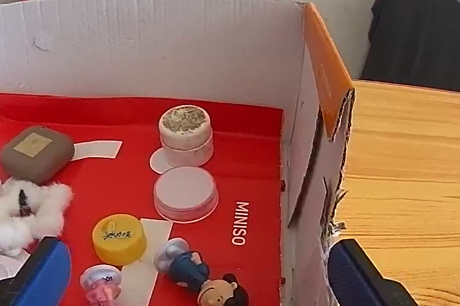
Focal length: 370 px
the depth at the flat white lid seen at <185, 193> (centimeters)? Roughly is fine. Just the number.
21

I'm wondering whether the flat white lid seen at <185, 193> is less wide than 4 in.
Yes.

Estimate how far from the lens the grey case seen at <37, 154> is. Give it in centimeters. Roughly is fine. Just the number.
23

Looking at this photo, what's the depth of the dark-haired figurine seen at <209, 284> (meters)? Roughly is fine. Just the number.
0.15

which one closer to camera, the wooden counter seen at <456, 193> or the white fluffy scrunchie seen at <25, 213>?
white fluffy scrunchie

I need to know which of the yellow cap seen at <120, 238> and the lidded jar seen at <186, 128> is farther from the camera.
lidded jar

